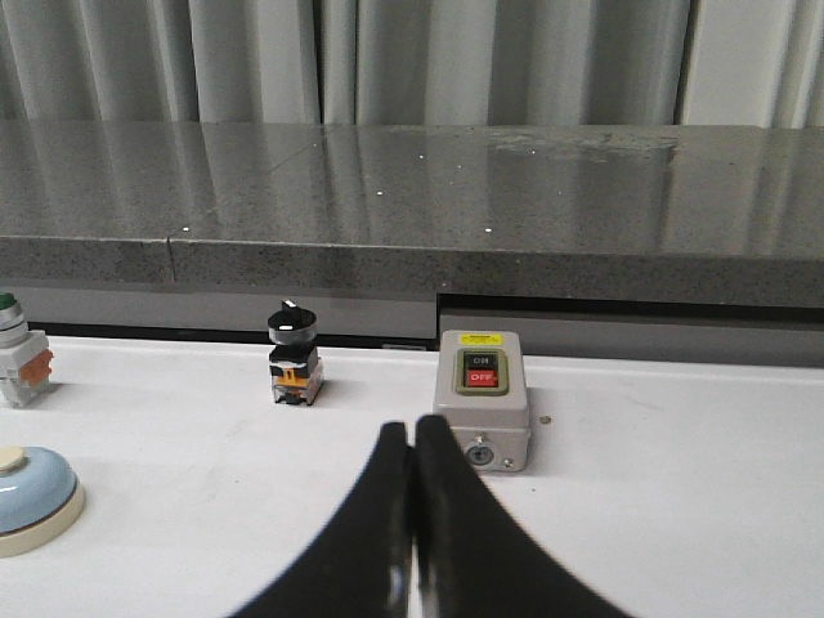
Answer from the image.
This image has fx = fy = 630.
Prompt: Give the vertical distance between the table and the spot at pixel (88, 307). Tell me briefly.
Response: It's 0.9 in up.

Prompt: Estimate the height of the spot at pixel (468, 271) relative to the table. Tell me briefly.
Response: It's 3.0 in up.

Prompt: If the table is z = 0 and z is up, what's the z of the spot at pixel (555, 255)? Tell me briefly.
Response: Its height is 3.7 in.

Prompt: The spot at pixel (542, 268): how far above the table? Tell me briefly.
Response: Its height is 3.2 in.

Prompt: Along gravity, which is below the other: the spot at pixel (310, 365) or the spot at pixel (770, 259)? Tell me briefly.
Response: It's the spot at pixel (310, 365).

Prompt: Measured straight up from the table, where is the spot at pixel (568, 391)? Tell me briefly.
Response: It's 0.0 in up.

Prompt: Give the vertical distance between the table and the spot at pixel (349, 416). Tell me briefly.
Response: Its height is 0.0 in.

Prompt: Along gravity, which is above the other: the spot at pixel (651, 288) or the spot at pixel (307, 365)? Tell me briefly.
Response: The spot at pixel (651, 288) is higher.

